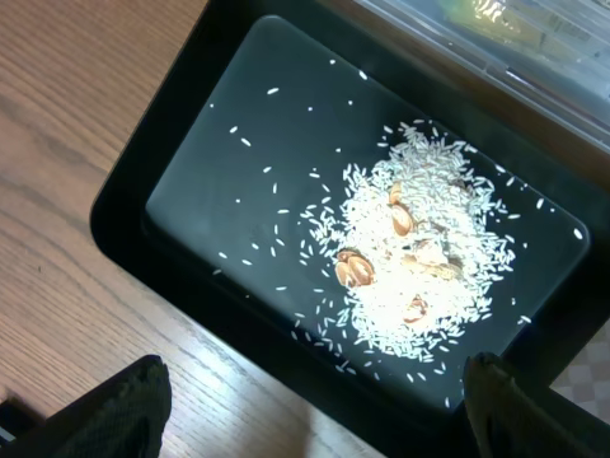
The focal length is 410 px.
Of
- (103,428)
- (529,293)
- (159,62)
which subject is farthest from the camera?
(159,62)

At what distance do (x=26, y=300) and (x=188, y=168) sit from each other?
16.5cm

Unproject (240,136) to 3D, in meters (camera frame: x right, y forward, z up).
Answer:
(-0.042, 0.269, 0.060)

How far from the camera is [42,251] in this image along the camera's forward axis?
0.304 meters

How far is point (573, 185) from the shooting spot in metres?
0.218

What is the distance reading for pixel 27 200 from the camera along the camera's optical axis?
0.301 metres

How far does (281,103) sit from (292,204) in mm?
64

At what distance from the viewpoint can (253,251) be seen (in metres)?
0.277

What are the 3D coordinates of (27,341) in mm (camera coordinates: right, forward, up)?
(-211, 314, -85)

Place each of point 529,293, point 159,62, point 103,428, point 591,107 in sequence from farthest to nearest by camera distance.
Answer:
point 159,62
point 529,293
point 591,107
point 103,428

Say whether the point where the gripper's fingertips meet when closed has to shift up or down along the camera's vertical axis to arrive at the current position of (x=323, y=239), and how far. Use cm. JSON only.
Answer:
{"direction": "up", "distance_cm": 2.7}

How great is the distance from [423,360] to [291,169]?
0.497 ft

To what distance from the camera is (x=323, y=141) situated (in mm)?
262

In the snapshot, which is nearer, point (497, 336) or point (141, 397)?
point (141, 397)

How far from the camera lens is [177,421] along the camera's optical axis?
30.4 centimetres

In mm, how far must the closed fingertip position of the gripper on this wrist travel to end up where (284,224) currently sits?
181

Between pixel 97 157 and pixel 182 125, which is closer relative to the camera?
pixel 182 125

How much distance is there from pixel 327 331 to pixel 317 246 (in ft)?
0.190

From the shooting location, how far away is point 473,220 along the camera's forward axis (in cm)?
25.0

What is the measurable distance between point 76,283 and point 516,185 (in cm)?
30.8

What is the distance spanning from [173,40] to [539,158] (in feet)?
0.774

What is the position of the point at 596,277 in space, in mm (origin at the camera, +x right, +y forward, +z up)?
(169, 234, -28)

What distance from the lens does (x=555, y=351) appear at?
0.229m

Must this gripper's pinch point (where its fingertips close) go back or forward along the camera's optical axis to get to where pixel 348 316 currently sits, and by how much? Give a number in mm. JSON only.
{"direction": "forward", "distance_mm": 176}

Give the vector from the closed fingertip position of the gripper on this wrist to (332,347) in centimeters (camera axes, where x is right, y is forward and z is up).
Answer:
(1.7, 18.1, -4.6)

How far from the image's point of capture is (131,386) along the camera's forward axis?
7.9 centimetres

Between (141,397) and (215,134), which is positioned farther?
(215,134)
